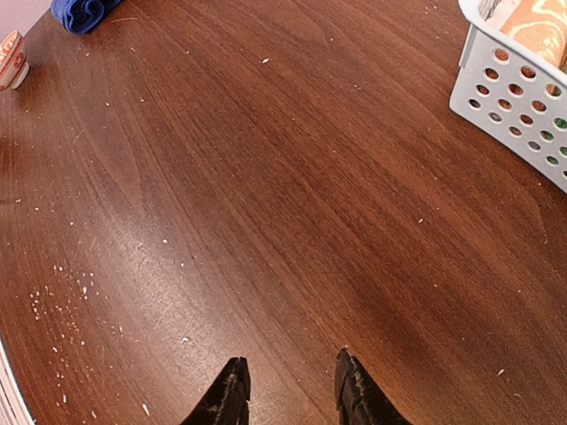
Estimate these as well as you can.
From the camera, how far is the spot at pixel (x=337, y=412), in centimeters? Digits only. 14.3
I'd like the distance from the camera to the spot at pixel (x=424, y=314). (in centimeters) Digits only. 14.7
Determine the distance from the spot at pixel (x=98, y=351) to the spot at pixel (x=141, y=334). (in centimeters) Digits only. 5.0
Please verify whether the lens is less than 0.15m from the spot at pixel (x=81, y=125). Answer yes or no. No
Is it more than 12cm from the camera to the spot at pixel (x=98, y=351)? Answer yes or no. Yes
